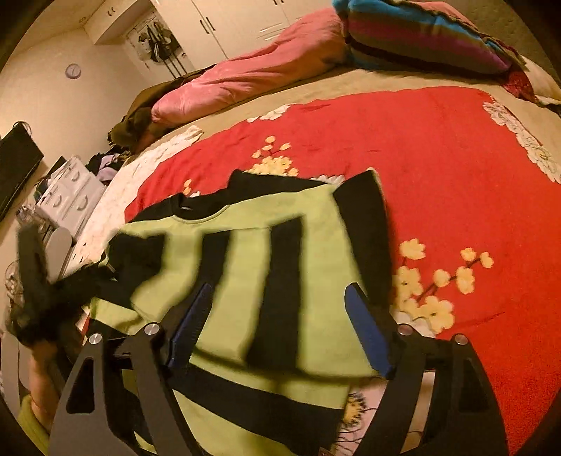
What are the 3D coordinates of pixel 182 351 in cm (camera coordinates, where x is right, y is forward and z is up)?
(-3.9, 7.1, -5.0)

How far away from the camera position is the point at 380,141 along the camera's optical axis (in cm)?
25.5

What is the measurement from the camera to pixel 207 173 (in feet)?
1.219

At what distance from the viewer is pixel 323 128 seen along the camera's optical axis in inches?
12.50

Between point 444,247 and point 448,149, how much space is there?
151mm

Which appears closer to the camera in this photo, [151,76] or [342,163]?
[342,163]

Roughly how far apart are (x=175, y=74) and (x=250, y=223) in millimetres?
3401

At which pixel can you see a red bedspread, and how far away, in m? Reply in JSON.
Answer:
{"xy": [438, 168], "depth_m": 0.194}

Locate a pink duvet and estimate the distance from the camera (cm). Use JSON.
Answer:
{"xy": [245, 73], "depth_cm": 57.3}

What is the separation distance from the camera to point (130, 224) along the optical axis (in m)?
0.362

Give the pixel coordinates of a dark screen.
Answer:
(17, 168)

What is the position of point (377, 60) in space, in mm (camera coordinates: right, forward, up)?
(289, 431, 500)

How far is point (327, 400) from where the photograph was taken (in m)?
0.112

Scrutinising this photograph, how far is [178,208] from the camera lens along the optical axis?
0.333 metres

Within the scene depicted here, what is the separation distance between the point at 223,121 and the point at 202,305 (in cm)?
61.7

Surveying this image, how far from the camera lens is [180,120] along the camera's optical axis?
0.776 m

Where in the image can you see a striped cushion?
[414, 38]

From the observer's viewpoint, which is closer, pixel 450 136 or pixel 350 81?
pixel 450 136

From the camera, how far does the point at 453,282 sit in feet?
0.420

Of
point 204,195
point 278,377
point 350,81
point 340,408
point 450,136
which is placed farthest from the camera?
point 350,81
